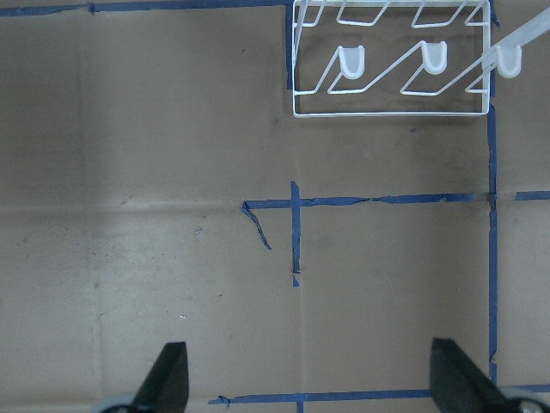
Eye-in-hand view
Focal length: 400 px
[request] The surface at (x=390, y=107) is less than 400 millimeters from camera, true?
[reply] No
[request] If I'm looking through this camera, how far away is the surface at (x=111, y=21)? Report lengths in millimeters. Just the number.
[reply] 473
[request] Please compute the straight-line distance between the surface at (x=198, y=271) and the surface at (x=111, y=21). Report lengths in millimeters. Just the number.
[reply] 317
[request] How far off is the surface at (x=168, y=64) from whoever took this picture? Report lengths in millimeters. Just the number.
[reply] 476
